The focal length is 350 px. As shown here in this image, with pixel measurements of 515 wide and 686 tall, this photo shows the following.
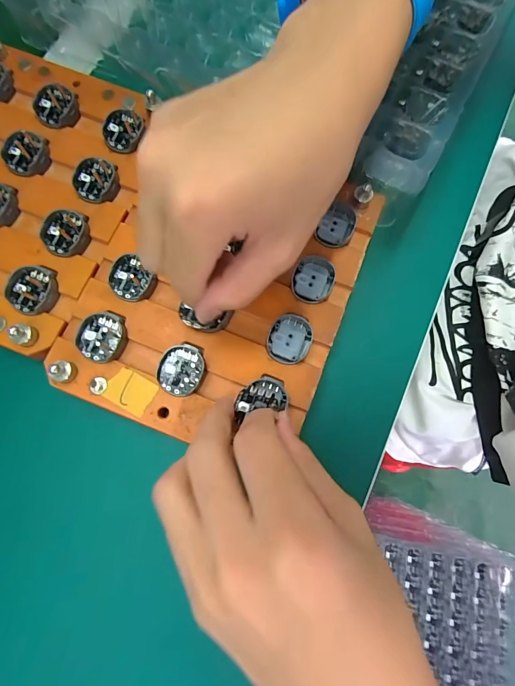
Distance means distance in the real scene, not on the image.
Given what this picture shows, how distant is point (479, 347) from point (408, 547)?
0.306 metres

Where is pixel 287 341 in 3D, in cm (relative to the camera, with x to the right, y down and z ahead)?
(1.8, -0.1, 20.5)

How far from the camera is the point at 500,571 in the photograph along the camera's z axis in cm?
47.8

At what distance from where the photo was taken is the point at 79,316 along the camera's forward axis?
207mm

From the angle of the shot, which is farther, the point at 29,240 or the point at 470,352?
the point at 470,352

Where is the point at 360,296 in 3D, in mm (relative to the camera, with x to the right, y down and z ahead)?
(65, -29, 219)

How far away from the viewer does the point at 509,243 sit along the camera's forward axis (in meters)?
0.302

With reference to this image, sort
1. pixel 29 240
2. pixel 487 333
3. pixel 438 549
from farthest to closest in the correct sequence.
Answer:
pixel 438 549 → pixel 487 333 → pixel 29 240

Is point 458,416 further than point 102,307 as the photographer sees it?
Yes

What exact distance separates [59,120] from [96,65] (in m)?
0.051

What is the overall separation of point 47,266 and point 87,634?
0.469 meters

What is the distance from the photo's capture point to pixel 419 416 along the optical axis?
0.349m

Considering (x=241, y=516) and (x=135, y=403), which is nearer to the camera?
(x=241, y=516)

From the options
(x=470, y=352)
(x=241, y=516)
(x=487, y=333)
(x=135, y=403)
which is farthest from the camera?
(x=470, y=352)

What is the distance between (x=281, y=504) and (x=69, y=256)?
0.623 feet

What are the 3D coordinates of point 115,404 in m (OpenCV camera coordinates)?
(-0.079, 0.035, 0.195)

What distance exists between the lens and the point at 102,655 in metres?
0.417

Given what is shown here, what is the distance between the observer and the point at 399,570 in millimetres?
482

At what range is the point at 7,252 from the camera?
0.213 metres

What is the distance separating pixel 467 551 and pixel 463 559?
0.014 metres

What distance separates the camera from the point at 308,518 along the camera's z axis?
0.370 ft

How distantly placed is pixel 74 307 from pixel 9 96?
16.1cm

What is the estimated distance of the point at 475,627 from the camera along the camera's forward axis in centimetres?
46.2
